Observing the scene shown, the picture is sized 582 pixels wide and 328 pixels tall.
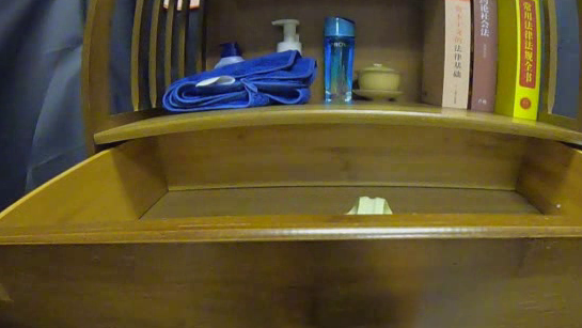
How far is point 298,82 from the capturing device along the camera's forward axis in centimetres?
45.3

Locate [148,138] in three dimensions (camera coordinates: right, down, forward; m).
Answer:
(-0.188, -0.049, 0.441)

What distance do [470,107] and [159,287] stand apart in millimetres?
520

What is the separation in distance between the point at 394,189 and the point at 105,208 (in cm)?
35.0

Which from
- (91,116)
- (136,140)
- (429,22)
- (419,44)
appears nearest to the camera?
(91,116)

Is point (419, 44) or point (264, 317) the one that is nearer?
point (264, 317)

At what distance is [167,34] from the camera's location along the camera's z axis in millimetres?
527

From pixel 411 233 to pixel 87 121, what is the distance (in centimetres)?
38.3

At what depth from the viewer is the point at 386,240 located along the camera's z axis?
0.102 meters

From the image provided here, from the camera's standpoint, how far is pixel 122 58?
1.491ft

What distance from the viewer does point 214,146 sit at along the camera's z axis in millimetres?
461

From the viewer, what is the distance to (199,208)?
1.375 feet

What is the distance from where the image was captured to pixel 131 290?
0.120 m

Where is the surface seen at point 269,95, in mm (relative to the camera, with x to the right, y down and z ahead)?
(-29, -102, 445)

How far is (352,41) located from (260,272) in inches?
23.65

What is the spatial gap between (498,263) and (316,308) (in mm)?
67

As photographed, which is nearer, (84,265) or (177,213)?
(84,265)

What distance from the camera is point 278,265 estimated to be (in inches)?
4.27

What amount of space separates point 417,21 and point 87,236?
71.0cm

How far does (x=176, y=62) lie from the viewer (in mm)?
582

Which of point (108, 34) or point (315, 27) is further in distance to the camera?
point (315, 27)

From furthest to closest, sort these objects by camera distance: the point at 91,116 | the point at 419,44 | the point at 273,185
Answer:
the point at 419,44, the point at 273,185, the point at 91,116

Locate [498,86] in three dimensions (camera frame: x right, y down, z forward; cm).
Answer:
(30.3, -16.0, 46.5)
